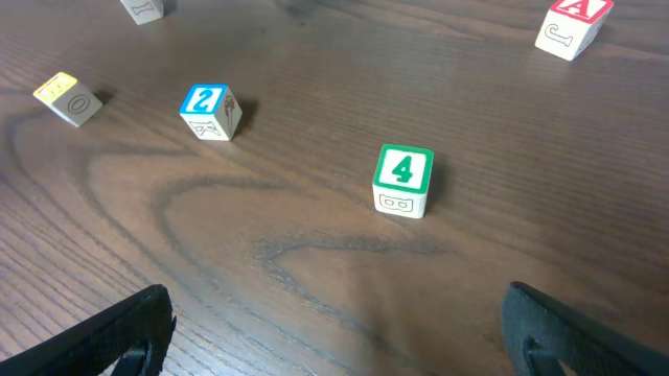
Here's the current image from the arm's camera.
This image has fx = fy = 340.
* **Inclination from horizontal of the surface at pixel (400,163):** 1°
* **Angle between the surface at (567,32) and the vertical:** 2°
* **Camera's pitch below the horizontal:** 59°
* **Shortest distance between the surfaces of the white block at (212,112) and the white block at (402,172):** 11.8 cm
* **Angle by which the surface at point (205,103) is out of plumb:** 90°
